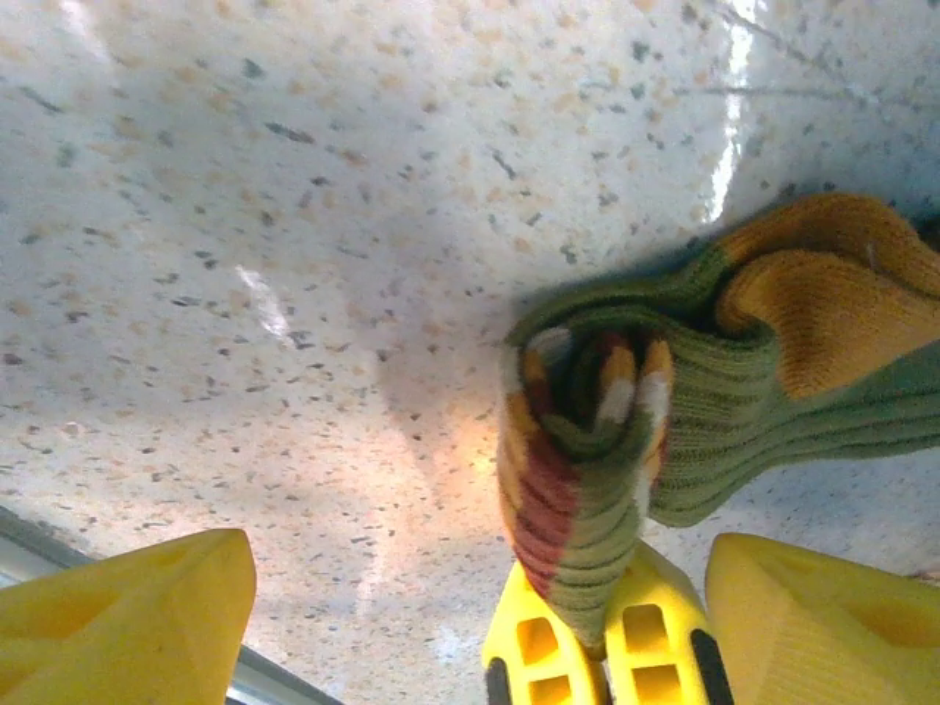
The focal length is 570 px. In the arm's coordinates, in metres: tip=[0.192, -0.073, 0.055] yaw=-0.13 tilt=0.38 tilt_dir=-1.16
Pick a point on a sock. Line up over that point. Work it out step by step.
Sock: at (787, 348)
Where the gripper would land: (435, 355)
Offset right in the image ≈ 0.075 m
Offset up in the image ≈ 0.002 m
Image right, in the arm's axes = (cos(yaw), sin(yaw)) = (cos(-0.13), sin(-0.13)) = (0.992, -0.130)
Image up, in the arm's axes = (-sin(yaw), cos(yaw)) = (0.130, 0.992)
Move = offset right × image right + offset up × image up = 0.075 × (0.992, -0.130) + 0.002 × (0.130, 0.992) = (0.075, -0.008) m
Target = tip + move = (0.192, -0.073) + (0.075, -0.008) = (0.267, -0.081) m
Distance to move = √(0.075² + (-0.008)²) = 0.075 m
Lined up to begin with (within 0.02 m)? 0.075 ≥ 0.02, so no
